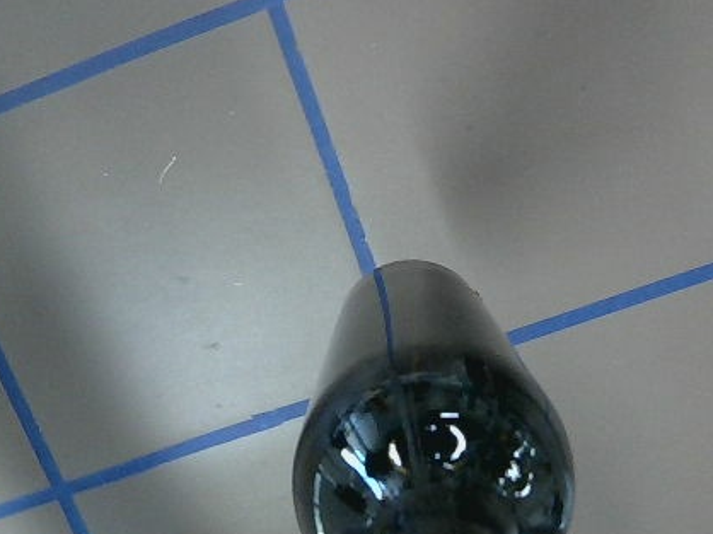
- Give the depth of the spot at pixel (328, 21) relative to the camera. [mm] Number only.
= 453
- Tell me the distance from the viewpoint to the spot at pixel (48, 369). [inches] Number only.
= 20.0
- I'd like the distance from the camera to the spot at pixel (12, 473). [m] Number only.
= 0.524
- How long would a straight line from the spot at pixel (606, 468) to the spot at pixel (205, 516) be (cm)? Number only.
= 26.4
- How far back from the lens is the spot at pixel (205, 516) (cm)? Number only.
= 52.3
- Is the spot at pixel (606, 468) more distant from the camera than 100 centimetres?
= no
